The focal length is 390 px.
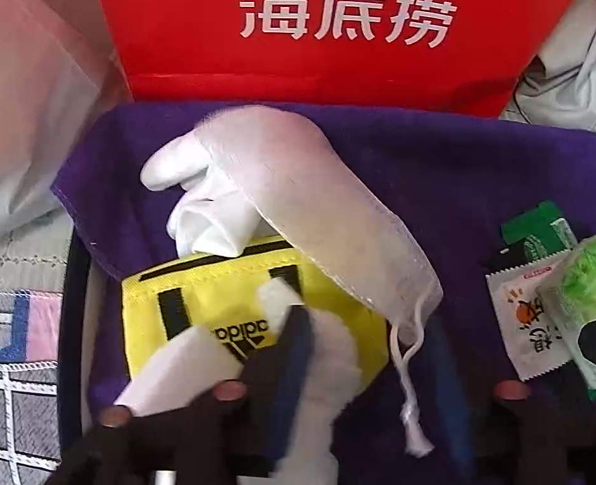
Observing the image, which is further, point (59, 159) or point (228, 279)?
point (59, 159)

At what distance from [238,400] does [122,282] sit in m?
0.113

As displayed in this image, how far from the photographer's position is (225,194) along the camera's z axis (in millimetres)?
143

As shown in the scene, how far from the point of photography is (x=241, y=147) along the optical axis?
0.146m

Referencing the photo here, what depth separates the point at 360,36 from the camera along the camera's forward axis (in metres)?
0.157

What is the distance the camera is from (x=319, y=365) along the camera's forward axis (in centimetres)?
11.8

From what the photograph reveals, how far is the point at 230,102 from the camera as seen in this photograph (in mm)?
189

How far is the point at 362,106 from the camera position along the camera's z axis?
0.195 metres

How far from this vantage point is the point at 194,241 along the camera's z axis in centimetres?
15.5

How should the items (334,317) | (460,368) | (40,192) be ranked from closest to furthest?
(460,368) < (334,317) < (40,192)

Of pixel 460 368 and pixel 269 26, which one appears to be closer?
pixel 460 368

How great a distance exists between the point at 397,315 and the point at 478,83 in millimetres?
140

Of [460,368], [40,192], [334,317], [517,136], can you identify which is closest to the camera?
[460,368]

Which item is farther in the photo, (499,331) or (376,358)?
(499,331)

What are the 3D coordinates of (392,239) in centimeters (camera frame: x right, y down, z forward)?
(3.5, -0.1, 14.1)

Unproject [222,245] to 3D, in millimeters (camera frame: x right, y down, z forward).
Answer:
(-29, 1, 145)

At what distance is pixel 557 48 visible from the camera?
18.3 cm

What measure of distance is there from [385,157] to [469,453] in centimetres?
17.0

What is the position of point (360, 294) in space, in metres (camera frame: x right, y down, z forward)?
(0.021, 0.018, 0.129)

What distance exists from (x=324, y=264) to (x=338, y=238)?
0.038 feet

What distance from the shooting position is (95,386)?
150mm

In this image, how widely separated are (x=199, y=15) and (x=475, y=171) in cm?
17.5

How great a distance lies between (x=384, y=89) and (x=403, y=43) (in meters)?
0.030
